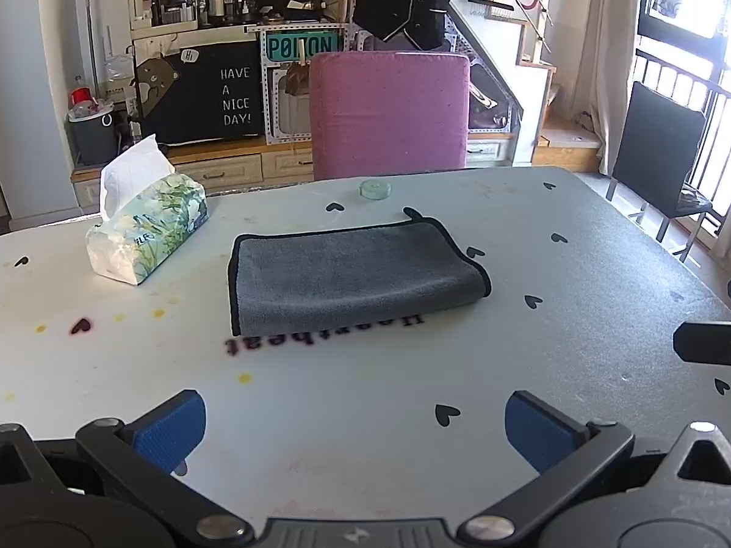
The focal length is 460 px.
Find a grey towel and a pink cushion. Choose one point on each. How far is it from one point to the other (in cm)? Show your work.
Grey towel: pixel (368, 274), depth ~ 55.0 cm
Pink cushion: pixel (385, 111), depth ~ 191.8 cm
Offset across the image ~ 77.5 cm
Depth offset = 191.8 - 55.0 = 136.8 cm
Distance = sqrt(offset across the image**2 + depth offset**2) = sqrt(77.5**2 + 136.8**2) = 157.2 cm
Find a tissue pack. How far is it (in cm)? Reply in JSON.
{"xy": [168, 210], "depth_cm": 56.4}
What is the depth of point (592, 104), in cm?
268.8
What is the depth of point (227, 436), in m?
0.38
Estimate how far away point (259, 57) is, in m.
1.89
